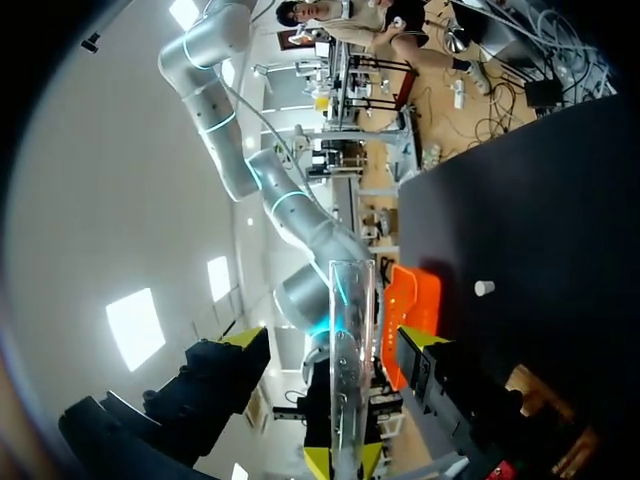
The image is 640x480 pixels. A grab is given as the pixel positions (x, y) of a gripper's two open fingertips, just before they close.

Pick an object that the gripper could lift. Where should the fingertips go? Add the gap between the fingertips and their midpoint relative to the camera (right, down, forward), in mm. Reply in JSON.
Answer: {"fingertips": [[486, 272], [490, 300]], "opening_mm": 42, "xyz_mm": [230, 53, 245]}

